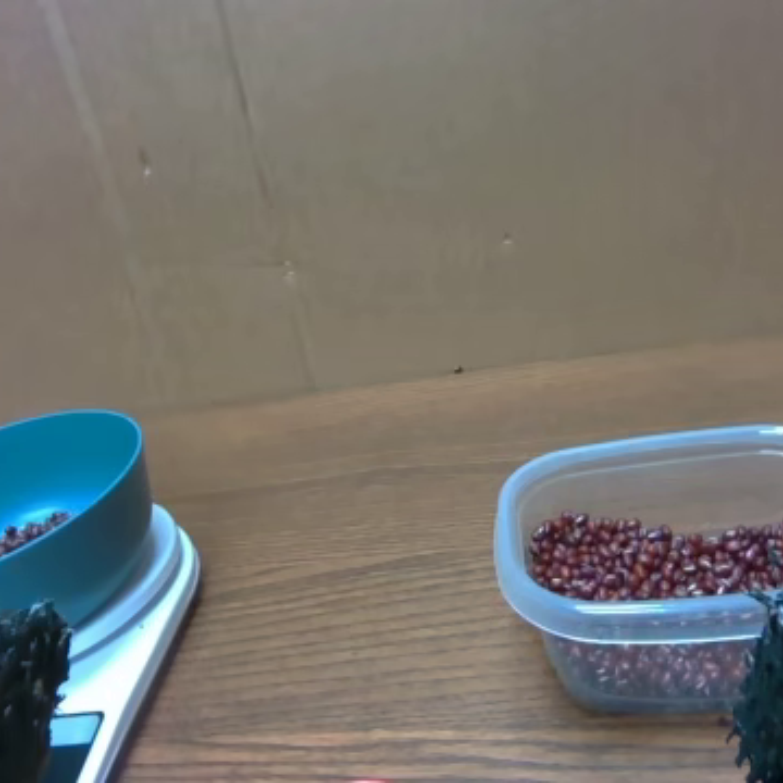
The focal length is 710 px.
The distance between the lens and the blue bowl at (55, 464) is 439 mm.
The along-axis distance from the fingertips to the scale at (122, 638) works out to 200 mm.
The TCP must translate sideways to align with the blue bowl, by 226 mm left.
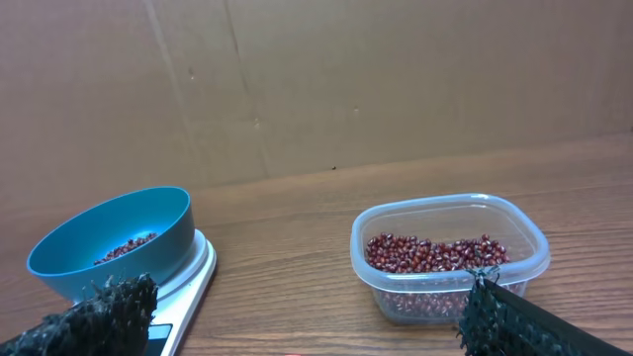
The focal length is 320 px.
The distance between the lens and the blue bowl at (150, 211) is 439 mm.
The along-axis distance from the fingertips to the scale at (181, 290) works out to 200 mm.
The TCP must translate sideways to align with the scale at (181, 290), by 150 mm left.
